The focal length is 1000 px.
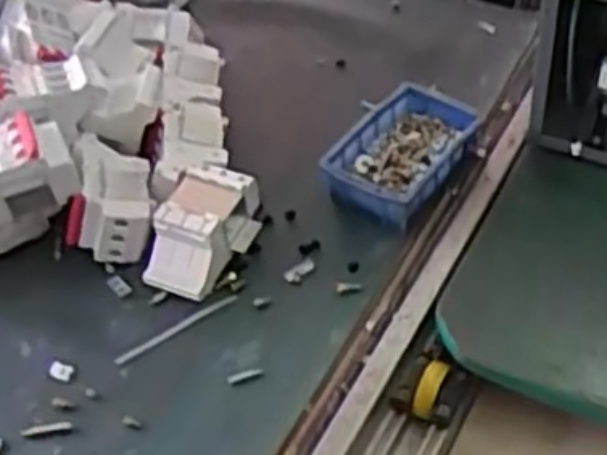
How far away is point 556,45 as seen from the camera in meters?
0.876

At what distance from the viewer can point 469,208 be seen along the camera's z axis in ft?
2.980

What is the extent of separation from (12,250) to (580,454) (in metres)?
0.511

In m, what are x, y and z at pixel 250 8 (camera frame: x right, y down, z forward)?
(-0.057, -0.244, 1.131)

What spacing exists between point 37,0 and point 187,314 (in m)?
0.336

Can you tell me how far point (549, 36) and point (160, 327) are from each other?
0.419 m

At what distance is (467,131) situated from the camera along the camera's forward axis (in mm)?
926

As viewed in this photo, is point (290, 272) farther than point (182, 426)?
Yes

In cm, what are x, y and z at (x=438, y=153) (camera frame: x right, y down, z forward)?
(12.6, -6.9, 92.4)

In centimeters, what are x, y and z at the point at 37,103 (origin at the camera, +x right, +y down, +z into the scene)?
(-21.7, -10.4, 87.5)

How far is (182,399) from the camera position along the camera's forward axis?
803 mm

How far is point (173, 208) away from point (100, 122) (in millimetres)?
119

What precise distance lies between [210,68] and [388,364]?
0.366 metres

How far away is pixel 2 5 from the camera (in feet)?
3.168

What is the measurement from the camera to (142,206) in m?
0.870

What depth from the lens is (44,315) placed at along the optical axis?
0.858m

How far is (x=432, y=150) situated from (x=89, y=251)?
316 millimetres

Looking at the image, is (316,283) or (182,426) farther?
(316,283)

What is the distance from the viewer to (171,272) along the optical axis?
2.834 ft

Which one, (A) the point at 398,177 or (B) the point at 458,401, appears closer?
(B) the point at 458,401

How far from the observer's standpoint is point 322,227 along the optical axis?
36.07 inches
